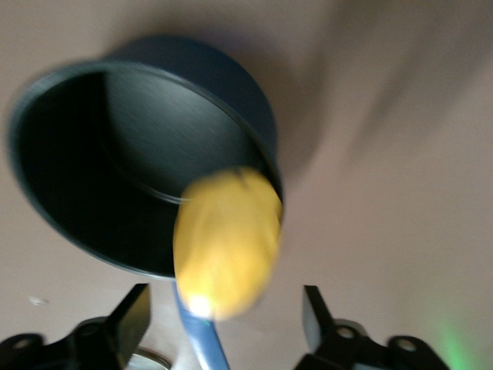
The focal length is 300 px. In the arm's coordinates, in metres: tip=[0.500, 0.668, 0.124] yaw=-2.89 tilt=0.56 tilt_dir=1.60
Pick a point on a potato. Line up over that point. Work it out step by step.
Potato: pixel (227, 243)
Spot straight below the gripper: (229, 290)
Error right in the image ≈ -0.004 m
Error up in the image ≈ 0.018 m
Image right, in the arm's axes = (cos(yaw), sin(yaw)) = (cos(-2.89), sin(-2.89)) = (-0.969, -0.249)
Image up, in the arm's axes = (-sin(yaw), cos(yaw)) = (0.249, -0.969)
Move = error right × image right + error up × image up = -0.004 × (-0.969, -0.249) + 0.018 × (0.249, -0.969) = (0.008, -0.016) m
Goal = tip + move = (0.500, 0.668) + (0.008, -0.016) = (0.508, 0.652) m
Distance to move = √(0.008² + (-0.016)²) = 0.018 m
Lined up before moving (within 0.02 m)? 0.018 < 0.02, so yes
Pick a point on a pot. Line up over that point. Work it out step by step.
Pot: pixel (101, 177)
Spot straight below the gripper: (229, 290)
Error right in the image ≈ -0.128 m
Error up in the image ≈ -0.001 m
Image right, in the arm's axes = (cos(yaw), sin(yaw)) = (cos(-2.89), sin(-2.89)) = (-0.969, -0.249)
Image up, in the arm's axes = (-sin(yaw), cos(yaw)) = (0.249, -0.969)
Move = error right × image right + error up × image up = -0.128 × (-0.969, -0.249) + (-0.001) × (0.249, -0.969) = (0.124, 0.033) m
Goal = tip + move = (0.500, 0.668) + (0.124, 0.033) = (0.624, 0.701) m
Distance to move = √(0.124² + 0.033²) = 0.128 m
Lined up before moving (within 0.02 m)? 0.128 ≥ 0.02, so no
